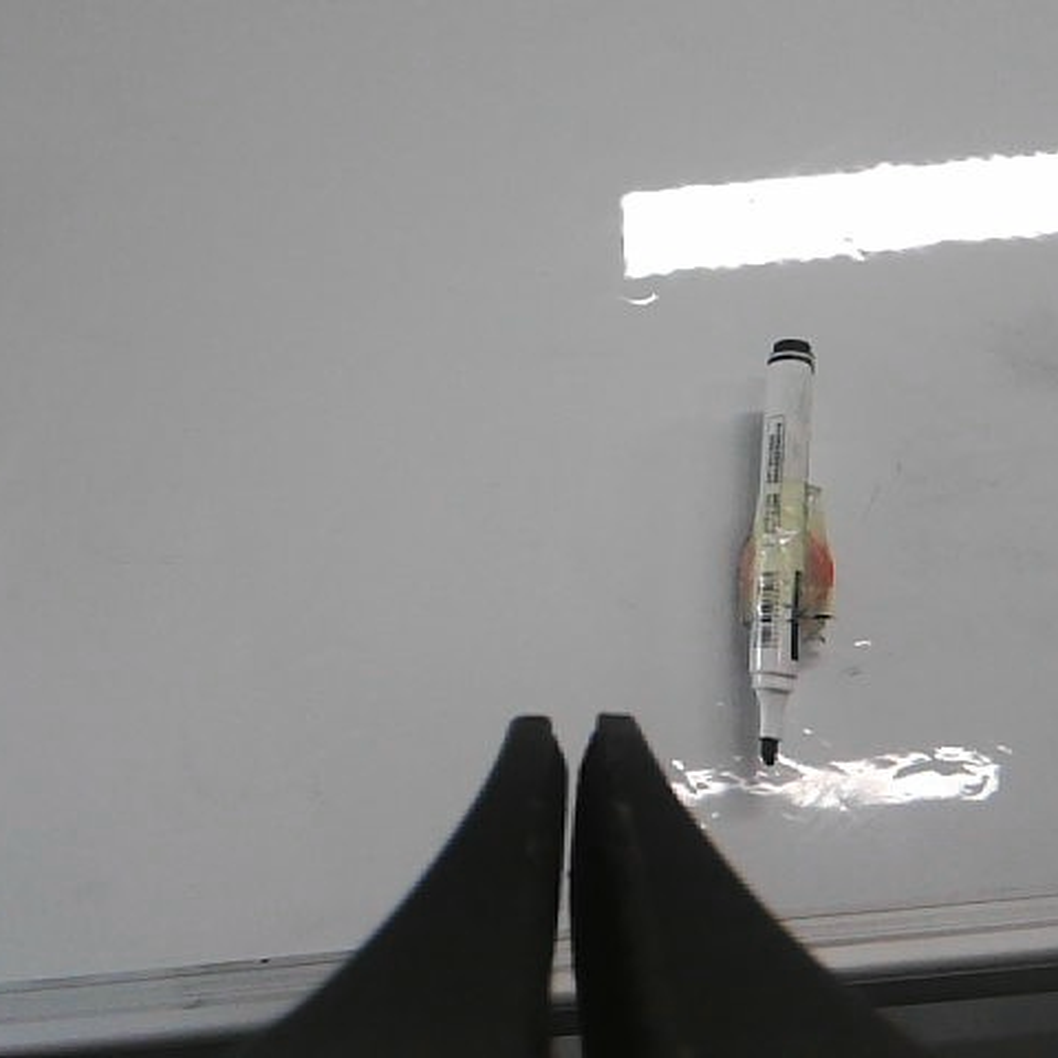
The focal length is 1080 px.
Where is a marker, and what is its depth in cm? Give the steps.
Pixel: (779, 527)
Edge pixels: (769, 763), (788, 341)
Size in the image = √((788 − 769)² + (763 − 341)²) = 422 px
True size ≈ 13.6 cm
Depth = focal length × true size / size in the image = 1080 × 13.6 / 422 = 34.8 cm
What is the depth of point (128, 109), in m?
0.42
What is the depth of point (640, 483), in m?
0.37
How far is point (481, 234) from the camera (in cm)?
40.6
